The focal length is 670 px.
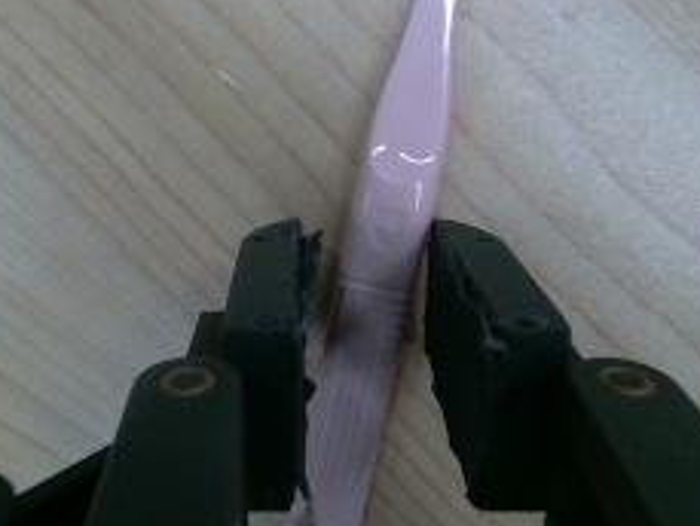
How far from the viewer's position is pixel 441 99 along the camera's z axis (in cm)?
10.3

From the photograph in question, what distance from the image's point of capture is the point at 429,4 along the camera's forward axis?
0.102m

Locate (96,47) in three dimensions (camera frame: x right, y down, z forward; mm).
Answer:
(-42, -36, 107)

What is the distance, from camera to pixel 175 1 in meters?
0.105

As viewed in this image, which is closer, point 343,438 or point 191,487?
point 191,487

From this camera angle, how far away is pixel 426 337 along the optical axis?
0.094 meters

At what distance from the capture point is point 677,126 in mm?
105

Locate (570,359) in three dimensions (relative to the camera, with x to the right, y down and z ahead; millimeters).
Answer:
(24, 10, 74)

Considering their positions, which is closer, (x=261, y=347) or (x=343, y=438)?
(x=261, y=347)

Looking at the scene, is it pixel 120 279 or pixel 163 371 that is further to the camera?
pixel 120 279

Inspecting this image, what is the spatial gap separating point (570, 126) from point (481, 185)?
0.053ft

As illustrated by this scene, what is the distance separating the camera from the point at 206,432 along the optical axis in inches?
2.41

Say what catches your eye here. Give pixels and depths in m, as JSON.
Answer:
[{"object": "pink toothbrush", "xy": [417, 90], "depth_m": 0.103}]

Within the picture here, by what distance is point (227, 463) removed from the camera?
0.058m

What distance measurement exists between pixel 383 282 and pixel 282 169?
2.8cm

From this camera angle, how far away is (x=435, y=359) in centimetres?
9.0

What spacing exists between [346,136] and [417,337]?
0.114ft

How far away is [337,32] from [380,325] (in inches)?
1.85
